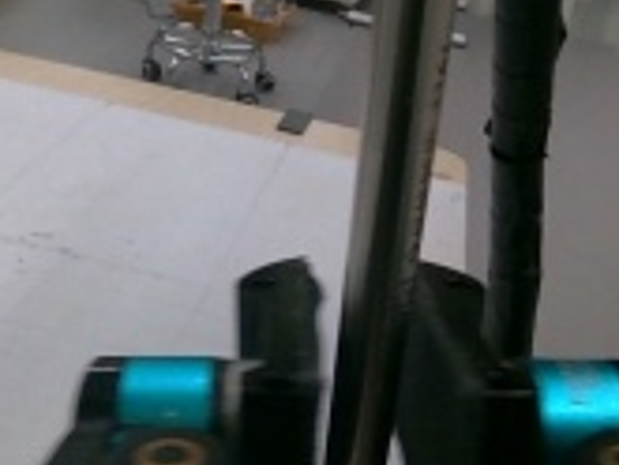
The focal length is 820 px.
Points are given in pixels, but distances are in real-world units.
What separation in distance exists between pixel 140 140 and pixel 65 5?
2533 millimetres

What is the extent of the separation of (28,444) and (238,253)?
0.165m

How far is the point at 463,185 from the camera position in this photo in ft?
1.802

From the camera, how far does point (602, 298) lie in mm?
1731

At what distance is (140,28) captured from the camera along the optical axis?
8.997 ft

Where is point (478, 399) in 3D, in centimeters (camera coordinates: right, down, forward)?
(1.6, 1.6, 7.9)

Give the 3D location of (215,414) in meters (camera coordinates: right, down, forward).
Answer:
(-0.010, 0.018, 0.081)

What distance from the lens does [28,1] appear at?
9.259ft

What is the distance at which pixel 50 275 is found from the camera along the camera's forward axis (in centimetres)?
36.7

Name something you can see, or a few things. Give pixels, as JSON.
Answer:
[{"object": "steel ladle", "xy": [392, 219]}]

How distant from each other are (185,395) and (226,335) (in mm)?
271

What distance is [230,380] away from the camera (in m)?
0.083

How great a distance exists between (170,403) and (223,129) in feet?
1.630

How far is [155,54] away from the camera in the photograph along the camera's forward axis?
238.0 cm

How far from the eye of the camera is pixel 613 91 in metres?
3.087
